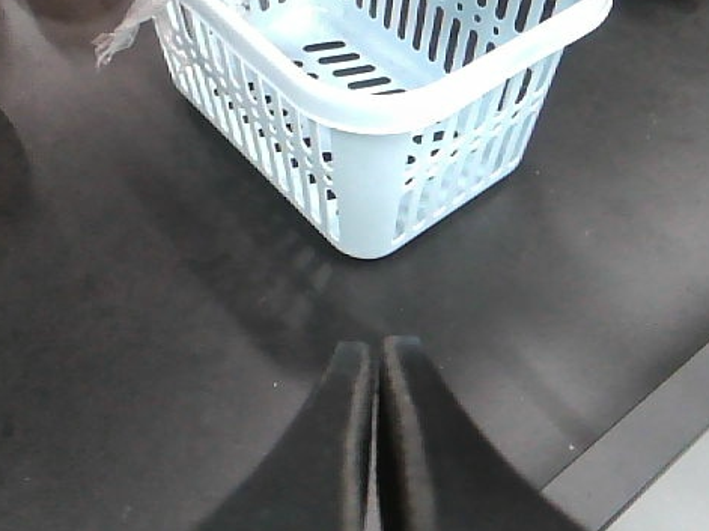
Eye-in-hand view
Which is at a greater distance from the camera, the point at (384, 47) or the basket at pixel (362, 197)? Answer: The point at (384, 47).
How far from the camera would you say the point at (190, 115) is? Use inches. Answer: Somewhere near 20.5 in.
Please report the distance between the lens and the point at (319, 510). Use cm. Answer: It's 7.3 cm away.
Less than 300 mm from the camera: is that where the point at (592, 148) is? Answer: no
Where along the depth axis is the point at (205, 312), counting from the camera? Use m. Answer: It's roughly 0.426 m from the lens.
